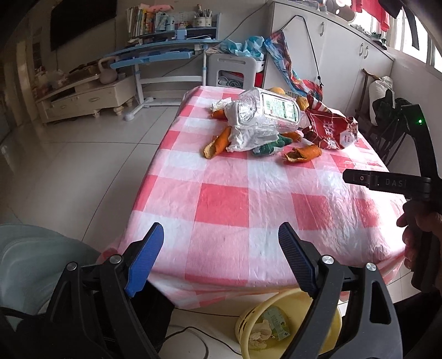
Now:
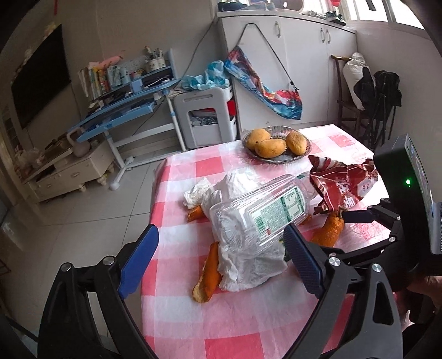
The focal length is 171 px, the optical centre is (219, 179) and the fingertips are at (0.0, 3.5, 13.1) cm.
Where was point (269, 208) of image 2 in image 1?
[275, 101]
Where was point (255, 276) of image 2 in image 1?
[254, 147]
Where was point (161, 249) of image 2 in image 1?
[185, 127]
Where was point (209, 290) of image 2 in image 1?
[218, 147]
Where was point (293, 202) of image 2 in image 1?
[290, 110]
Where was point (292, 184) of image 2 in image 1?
[291, 101]
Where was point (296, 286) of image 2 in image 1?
[281, 170]
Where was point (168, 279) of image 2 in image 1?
[186, 142]
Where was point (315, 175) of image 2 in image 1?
[309, 111]
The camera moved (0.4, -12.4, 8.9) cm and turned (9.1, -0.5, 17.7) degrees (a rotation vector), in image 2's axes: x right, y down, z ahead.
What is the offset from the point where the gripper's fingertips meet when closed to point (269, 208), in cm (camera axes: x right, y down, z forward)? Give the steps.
Same point in image 1: (275, 101)
Lens distortion: too large to triangulate
Estimated depth ~ 14.9 cm
Right of the camera ~ 4.6 cm
Down from the camera ~ 2.6 cm
Offset = (right, down, depth) - fingertips = (4.6, 2.6, 14.9) - (0.0, 3.5, 13.1) = (4.6, -0.9, 1.8) cm
Is that point where the fingertips would close? no
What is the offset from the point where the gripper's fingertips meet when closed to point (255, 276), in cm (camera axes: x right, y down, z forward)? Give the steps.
Same point in image 1: (254, 147)
Lens distortion: too large to triangulate
Estimated depth ~ 15.6 cm
Right of the camera ~ 3.8 cm
Down from the camera ~ 10.2 cm
Offset = (right, down, depth) - fingertips = (3.8, 10.2, 15.6) - (0.0, 3.5, 13.1) = (3.8, 6.7, 2.5) cm
Is that point where the fingertips would close? no
